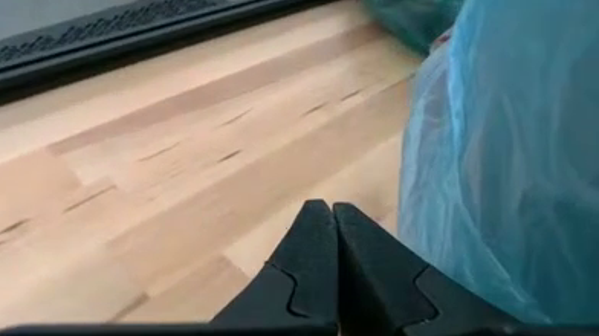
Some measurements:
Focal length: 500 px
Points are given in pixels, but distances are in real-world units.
range the spot at pixel (402, 264) to the spot at pixel (205, 136)	29.1 centimetres
nearest to cam (the spot at pixel (208, 57)|the spot at pixel (347, 234))	The spot at pixel (347, 234)
the spot at pixel (269, 72) range from camera	43.0 centimetres
the spot at pixel (205, 136) camera range	35.2 centimetres
deeper object, the spot at pixel (196, 130) vs the spot at pixel (402, 264)	The spot at pixel (196, 130)
depth at the spot at pixel (116, 303)	24.8 centimetres
